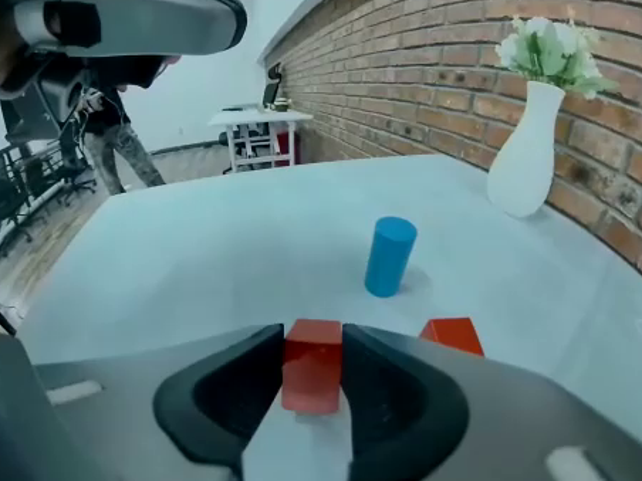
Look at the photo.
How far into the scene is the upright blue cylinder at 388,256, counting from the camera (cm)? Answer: 14.7
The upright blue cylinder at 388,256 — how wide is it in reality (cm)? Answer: 2.9
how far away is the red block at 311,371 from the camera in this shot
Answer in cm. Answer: 10.1
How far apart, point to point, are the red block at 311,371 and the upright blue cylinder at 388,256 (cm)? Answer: 8.9
